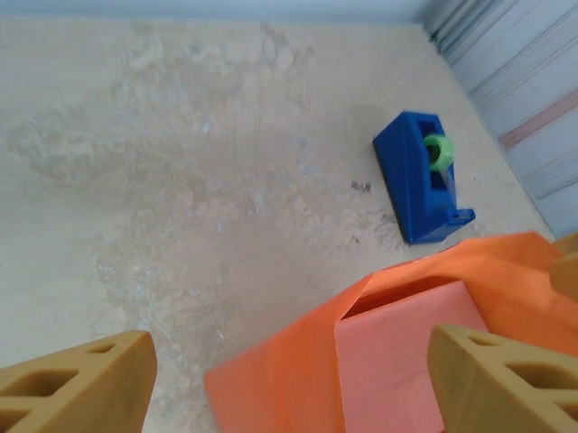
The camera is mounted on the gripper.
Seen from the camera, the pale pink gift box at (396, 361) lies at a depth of 7.3 inches.
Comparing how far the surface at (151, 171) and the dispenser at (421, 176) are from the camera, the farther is the dispenser at (421, 176).
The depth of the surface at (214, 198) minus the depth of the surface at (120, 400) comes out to 10.9 inches.
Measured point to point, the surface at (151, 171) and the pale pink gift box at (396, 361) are 10.7 inches apart.
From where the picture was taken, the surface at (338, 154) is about 17.4 inches away.
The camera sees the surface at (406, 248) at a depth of 16.7 inches.
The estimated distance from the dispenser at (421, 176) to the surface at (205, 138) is 9.7 inches.
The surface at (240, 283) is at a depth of 12.9 inches.
